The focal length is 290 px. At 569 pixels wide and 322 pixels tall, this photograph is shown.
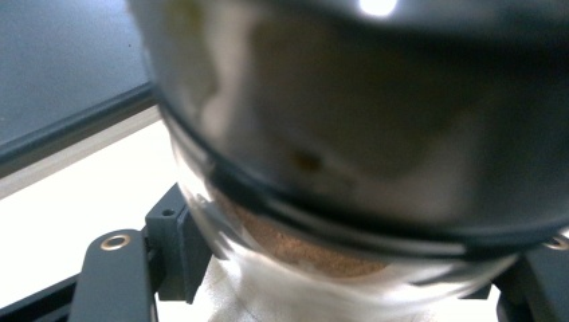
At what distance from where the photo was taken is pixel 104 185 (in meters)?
0.133

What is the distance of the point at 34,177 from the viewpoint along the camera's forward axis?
13.1cm

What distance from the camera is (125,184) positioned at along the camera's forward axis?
0.133 m

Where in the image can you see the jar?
(349, 134)

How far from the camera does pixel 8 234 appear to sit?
0.118 meters

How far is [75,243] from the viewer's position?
0.329ft

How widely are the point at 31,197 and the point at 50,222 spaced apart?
0.016m

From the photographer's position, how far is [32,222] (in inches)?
4.76

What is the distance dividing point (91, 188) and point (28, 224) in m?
0.026

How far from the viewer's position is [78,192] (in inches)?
5.13

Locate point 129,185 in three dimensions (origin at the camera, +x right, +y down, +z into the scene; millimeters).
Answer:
(-68, 11, 127)

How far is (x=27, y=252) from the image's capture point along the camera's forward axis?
0.114m

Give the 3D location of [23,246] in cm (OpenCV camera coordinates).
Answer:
(-10.4, 3.4, 11.6)

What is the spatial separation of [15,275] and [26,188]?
3.9 centimetres

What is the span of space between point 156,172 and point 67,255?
1.70 inches
